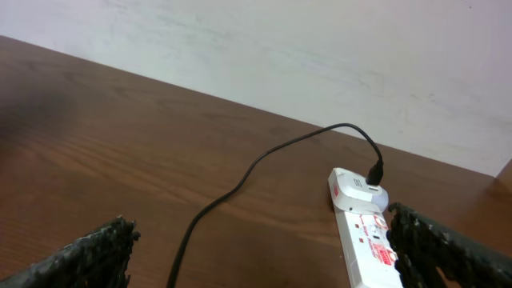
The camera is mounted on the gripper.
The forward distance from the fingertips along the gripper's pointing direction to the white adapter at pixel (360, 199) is 0.196 m.
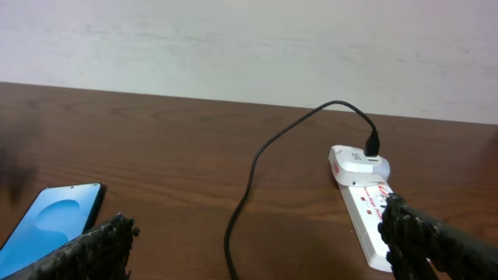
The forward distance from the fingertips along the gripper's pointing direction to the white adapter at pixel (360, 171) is 0.202 m.
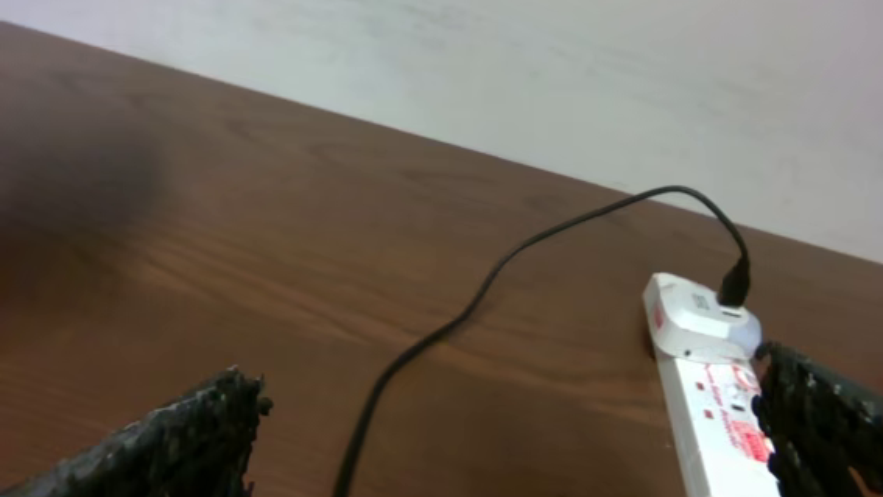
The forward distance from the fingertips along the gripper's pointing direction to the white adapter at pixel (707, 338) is 0.195 m.
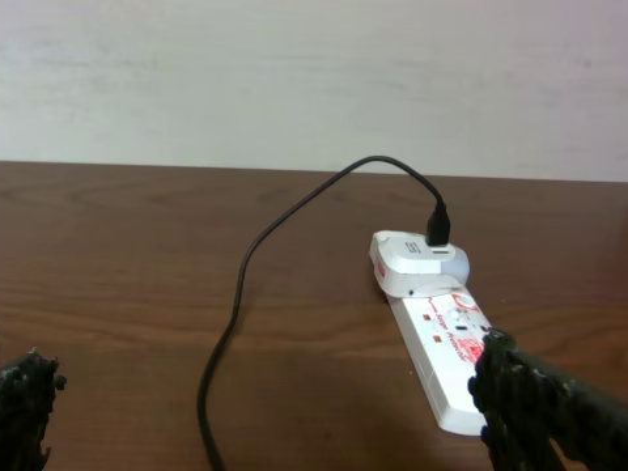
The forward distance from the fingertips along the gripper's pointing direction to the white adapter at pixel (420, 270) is 0.211 m.
